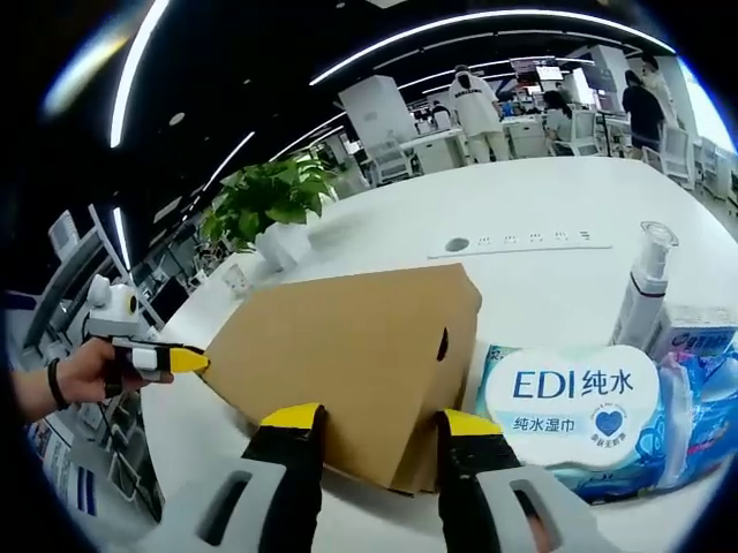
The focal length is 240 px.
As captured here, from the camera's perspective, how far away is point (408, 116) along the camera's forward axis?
169.38 inches

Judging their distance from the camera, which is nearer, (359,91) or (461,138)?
(461,138)

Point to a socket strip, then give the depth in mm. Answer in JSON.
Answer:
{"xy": [507, 244], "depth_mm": 320}

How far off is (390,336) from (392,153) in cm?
330.7

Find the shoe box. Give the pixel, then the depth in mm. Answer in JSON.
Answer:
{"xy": [346, 357], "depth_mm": 137}

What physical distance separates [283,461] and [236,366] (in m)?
0.154

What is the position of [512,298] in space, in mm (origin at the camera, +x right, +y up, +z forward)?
(146, -2, 244)

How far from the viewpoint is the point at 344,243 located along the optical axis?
0.589 m

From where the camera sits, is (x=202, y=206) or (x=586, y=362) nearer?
(x=586, y=362)

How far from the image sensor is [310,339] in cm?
16.5

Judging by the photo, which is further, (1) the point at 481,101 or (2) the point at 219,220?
(1) the point at 481,101

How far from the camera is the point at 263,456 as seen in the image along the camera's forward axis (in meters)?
0.064

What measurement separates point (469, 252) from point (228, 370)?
0.343 m

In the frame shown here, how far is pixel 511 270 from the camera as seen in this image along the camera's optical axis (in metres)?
0.279

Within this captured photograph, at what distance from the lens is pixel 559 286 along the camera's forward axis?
223mm

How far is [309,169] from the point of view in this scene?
52.7cm

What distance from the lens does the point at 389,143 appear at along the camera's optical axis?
285.2 cm

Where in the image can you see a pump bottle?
(646, 289)

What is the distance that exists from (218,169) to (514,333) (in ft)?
21.857

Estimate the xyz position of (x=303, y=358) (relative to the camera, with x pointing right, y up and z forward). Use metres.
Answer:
(-0.052, -0.041, 0.153)
